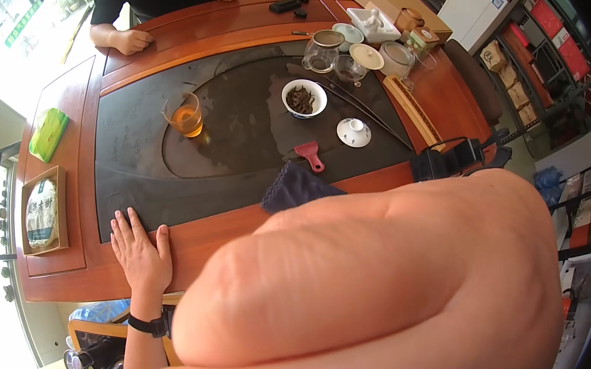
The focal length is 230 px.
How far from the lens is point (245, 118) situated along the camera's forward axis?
18.87 inches

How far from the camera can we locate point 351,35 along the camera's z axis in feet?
1.675

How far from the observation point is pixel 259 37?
1.741ft

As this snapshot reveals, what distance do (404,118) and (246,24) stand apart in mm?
545

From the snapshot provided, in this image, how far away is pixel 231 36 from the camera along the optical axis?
0.529m

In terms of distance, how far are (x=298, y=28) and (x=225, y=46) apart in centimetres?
21.2

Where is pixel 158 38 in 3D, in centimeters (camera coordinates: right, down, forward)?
(-42.1, -47.6, 53.6)

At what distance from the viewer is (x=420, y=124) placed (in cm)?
51.5

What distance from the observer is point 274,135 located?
1.582 ft

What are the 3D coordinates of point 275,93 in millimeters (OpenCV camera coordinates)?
(-42, -211, 506)

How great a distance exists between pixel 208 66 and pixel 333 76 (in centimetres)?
31.3

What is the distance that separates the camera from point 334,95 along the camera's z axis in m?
0.522

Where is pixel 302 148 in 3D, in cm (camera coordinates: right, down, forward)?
(1.5, -7.4, 47.4)

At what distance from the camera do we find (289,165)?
0.444 m

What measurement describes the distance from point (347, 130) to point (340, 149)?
0.044m

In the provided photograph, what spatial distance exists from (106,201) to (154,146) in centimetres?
16.7

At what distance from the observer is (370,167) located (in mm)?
455
